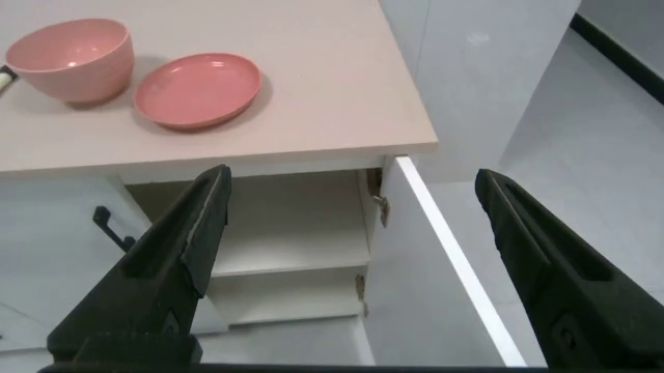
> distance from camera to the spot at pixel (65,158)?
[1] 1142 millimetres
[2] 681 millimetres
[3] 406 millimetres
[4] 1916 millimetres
3
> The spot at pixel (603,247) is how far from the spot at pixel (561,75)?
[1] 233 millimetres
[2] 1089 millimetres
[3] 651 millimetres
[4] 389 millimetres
2
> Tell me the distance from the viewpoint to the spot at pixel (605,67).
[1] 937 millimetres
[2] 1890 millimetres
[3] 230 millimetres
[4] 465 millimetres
2
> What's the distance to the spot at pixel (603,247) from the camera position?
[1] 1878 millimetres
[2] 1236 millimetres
2
